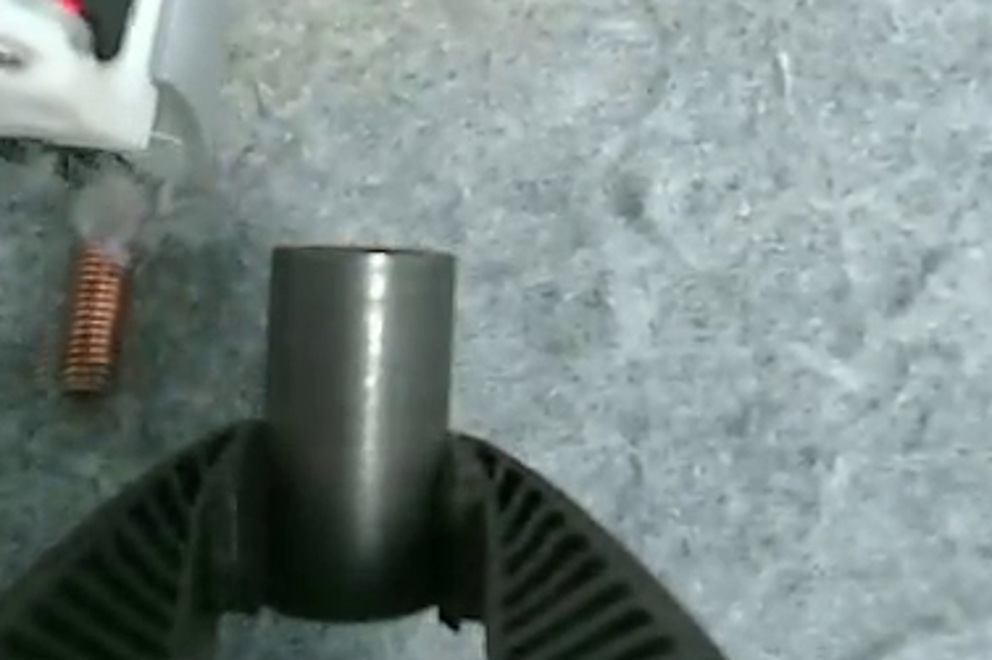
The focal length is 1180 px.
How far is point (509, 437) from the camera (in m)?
0.182
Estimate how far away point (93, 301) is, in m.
0.191
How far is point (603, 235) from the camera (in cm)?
19.6
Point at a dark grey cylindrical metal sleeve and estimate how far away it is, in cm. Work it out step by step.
Pixel: (359, 316)
Opposite edges: (349, 618), (364, 247)
Apparent size = sqrt((364 - 349)^2 + (618 - 247)^2) = 371 px
Physical size: about 3.4 cm
Distance = focal length * physical size / apparent size = 1180 * 3.4 / 371 = 10.8 cm
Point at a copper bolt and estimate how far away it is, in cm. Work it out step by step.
Pixel: (101, 277)
Opposite edges: (85, 395), (104, 251)
Apparent size = sqrt((104 - 85)^2 + (395 - 251)^2) = 145 px
Physical size: about 2.3 cm
Distance = focal length * physical size / apparent size = 1180 * 2.3 / 145 = 18.7 cm
